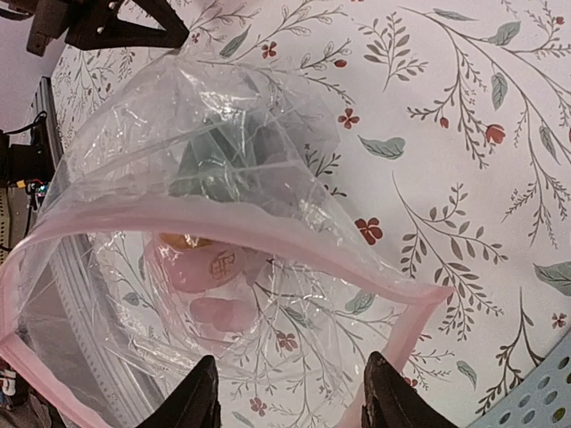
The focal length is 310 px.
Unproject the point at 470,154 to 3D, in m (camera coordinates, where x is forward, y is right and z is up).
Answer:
(0.145, 0.101, 0.032)

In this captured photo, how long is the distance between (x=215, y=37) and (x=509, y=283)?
0.915ft

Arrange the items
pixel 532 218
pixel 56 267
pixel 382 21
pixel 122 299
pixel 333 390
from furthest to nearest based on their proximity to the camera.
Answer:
pixel 56 267 → pixel 122 299 → pixel 333 390 → pixel 382 21 → pixel 532 218

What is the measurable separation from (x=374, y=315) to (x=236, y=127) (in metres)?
0.16

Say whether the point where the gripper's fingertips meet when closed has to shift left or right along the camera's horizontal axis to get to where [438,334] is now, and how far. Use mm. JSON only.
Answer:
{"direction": "right", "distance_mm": 88}

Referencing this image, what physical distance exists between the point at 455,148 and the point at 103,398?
523 mm

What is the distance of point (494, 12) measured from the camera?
0.13 m

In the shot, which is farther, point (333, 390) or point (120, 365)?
point (120, 365)

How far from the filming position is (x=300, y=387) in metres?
0.20

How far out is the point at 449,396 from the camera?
148mm

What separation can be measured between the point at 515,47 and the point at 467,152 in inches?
2.99

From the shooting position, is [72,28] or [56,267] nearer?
[72,28]

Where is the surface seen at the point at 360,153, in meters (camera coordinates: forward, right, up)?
(0.175, 0.044, 0.035)

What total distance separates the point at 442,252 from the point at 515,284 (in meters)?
0.05

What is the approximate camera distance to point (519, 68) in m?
0.13

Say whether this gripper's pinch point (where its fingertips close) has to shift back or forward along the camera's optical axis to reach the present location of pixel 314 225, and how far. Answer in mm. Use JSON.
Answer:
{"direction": "forward", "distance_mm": 92}

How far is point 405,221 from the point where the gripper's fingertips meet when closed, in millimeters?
107

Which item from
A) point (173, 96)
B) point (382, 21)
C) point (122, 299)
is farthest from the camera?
point (122, 299)

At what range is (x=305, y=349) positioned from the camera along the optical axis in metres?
0.19

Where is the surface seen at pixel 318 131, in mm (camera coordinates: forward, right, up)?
(186, 20, 51)

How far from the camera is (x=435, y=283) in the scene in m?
0.15

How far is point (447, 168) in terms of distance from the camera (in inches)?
5.97

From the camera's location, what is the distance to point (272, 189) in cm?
19.5

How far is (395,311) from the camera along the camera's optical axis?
0.17 meters

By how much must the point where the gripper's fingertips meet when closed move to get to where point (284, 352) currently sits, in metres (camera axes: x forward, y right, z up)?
(0.108, -0.003, -0.047)

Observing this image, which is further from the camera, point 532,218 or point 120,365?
point 120,365

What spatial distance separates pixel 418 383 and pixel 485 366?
0.04 m
